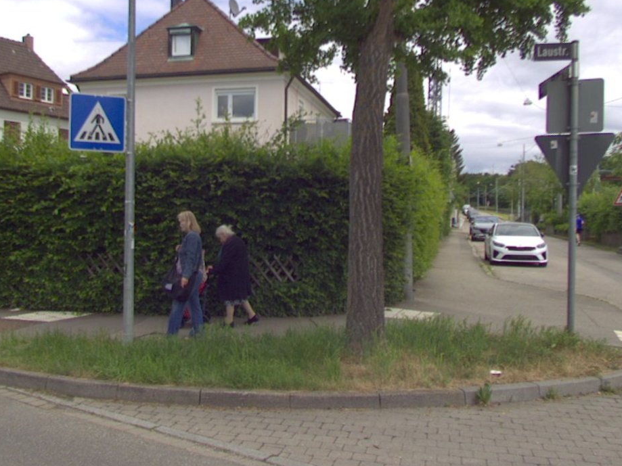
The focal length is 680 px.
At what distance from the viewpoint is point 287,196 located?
33.6 ft

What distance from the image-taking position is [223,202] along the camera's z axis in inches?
395

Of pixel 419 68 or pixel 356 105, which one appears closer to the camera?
pixel 356 105

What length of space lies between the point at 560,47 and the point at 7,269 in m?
8.70

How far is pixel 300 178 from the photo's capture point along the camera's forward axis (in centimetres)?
1036

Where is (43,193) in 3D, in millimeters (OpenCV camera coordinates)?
(-4313, -618, 10477)

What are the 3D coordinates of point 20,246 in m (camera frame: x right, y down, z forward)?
(-4.83, 0.23, 10.79)

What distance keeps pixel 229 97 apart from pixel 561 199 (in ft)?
128

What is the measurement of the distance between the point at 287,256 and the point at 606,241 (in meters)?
33.7

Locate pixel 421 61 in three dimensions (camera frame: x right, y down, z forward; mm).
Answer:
(1188, -1815, 7474)

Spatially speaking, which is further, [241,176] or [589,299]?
[589,299]

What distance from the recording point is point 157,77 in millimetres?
27391

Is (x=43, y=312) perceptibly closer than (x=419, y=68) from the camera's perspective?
No

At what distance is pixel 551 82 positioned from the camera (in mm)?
8560

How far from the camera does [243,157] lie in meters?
10.2

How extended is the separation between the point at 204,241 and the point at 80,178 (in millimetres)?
3032

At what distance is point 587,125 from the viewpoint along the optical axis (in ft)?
26.2

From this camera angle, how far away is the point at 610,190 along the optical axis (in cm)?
3892

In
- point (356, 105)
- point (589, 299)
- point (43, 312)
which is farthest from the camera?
point (589, 299)

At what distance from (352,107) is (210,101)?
21209 millimetres

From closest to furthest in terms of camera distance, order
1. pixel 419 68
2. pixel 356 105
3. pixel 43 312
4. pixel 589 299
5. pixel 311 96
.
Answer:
pixel 356 105, pixel 419 68, pixel 43 312, pixel 589 299, pixel 311 96

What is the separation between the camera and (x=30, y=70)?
41185mm

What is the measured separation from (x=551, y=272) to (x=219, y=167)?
1356 centimetres
